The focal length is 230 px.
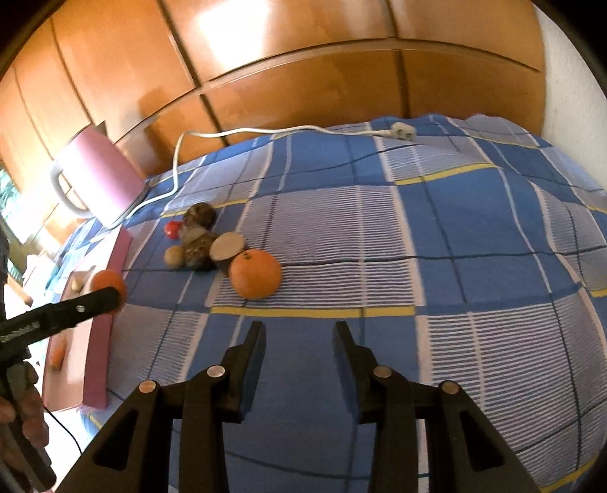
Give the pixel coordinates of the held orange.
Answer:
[108, 283]

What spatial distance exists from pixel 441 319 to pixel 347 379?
3.81 inches

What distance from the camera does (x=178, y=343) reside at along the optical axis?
0.175 metres

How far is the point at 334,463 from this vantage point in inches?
3.67

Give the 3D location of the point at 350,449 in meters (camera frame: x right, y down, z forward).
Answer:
(0.029, 0.103, 0.097)

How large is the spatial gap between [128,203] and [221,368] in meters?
0.497

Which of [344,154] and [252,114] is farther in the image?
[252,114]

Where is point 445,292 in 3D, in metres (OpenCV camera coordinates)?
(0.106, 0.020, 0.144)

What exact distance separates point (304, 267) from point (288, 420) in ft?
0.395

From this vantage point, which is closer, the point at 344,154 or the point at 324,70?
the point at 344,154

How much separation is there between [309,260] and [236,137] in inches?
15.53

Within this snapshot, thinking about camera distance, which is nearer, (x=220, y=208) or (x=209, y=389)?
(x=209, y=389)

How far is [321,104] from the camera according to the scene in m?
0.365

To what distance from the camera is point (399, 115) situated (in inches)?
13.94

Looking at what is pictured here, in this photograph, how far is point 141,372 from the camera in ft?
0.528

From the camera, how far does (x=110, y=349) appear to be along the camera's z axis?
7.30 inches

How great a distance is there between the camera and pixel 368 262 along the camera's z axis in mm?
180

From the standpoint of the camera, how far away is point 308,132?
33.1 centimetres
